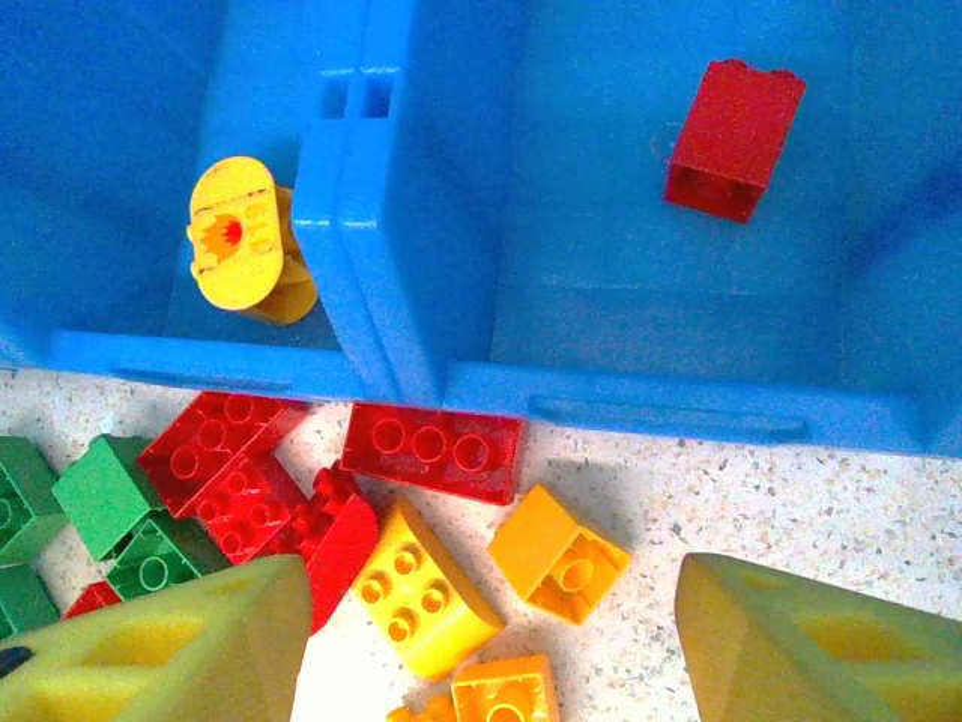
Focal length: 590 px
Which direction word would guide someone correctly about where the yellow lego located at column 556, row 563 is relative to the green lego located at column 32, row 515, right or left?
right
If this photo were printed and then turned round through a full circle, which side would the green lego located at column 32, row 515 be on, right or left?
left
